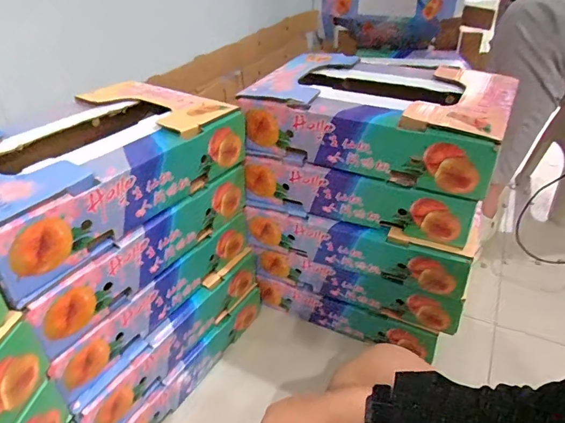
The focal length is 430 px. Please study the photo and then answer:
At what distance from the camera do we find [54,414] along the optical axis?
51.7cm

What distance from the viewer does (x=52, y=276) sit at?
0.477 m

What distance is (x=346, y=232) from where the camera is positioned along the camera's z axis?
2.371ft

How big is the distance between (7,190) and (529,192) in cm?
144.5

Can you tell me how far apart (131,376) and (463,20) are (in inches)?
59.78

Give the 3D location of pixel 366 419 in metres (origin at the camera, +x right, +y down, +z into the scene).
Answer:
(0.091, 0.225, 0.461)

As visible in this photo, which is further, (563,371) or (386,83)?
(563,371)

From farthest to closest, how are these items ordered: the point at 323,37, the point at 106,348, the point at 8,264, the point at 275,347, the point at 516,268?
the point at 323,37, the point at 516,268, the point at 275,347, the point at 106,348, the point at 8,264

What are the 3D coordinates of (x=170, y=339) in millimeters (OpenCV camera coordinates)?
(-180, 206, 685)

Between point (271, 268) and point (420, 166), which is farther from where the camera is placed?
point (271, 268)

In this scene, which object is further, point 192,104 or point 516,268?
point 516,268

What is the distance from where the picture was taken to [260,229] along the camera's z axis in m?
0.799

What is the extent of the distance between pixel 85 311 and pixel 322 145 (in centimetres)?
40.4

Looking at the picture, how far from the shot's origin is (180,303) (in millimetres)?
696

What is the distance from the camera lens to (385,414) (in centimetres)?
46.0

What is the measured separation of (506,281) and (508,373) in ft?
0.742

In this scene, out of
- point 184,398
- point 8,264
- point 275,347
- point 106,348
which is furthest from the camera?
point 275,347

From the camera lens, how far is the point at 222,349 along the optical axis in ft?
2.740

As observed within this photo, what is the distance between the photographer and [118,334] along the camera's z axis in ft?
1.969

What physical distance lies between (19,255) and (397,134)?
480 millimetres

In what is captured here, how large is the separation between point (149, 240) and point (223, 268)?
0.692 feet

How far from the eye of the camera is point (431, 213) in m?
0.640

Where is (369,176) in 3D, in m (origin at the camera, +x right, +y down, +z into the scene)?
(0.133, -0.054, 0.653)
